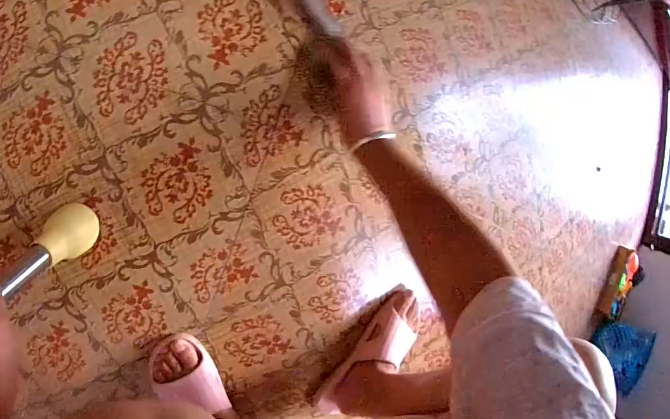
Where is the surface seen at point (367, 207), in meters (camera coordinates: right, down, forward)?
(0.049, -0.003, 0.595)

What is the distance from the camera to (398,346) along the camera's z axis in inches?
24.56

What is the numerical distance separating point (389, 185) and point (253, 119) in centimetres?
19.7

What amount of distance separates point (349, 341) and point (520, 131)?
1.737 ft

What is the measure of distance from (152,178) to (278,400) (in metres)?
0.42

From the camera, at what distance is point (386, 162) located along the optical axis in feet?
1.48

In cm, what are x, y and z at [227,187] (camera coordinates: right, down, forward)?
(-14.0, -2.8, 49.6)

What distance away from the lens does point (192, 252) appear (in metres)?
0.49

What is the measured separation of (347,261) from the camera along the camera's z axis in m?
0.60

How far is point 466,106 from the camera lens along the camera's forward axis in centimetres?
65.3

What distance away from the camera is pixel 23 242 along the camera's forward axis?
0.39 meters

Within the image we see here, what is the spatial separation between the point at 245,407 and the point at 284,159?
411 millimetres

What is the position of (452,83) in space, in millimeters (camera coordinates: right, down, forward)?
(212, -208, 630)

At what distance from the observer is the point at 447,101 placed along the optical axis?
628 millimetres

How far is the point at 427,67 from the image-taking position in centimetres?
59.8

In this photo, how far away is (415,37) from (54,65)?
53.4 centimetres

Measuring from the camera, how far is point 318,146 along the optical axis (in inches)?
21.22
